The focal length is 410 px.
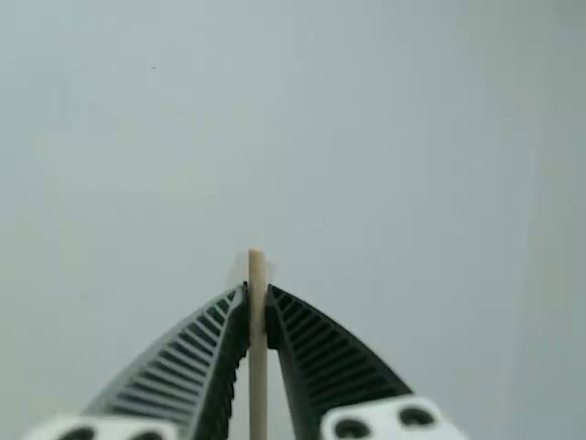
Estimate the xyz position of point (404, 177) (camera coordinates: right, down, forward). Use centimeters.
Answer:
(13.6, -5.2, 49.6)

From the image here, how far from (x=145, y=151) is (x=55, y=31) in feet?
0.419

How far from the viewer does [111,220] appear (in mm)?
400

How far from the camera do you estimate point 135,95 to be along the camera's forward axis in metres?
0.399

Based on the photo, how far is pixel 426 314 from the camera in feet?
1.709

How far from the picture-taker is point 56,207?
1.254ft

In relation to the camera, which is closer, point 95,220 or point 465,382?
point 95,220

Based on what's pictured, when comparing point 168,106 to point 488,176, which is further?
point 488,176

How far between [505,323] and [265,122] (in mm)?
415

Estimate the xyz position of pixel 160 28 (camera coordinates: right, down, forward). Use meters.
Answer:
(-0.126, -0.187, 0.405)

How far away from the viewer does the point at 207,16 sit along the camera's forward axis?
16.49 inches

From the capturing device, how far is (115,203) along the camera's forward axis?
0.401 m

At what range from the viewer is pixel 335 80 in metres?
0.462

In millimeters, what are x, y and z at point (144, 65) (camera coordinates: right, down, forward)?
(-141, -150, 400)

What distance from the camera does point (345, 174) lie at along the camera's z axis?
0.475 m

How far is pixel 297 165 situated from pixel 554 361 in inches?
18.28

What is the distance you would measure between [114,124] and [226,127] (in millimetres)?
107

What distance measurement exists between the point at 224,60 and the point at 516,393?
0.572 meters

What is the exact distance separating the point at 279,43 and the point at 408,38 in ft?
0.507

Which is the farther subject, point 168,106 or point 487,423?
point 487,423

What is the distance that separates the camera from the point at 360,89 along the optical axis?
470mm
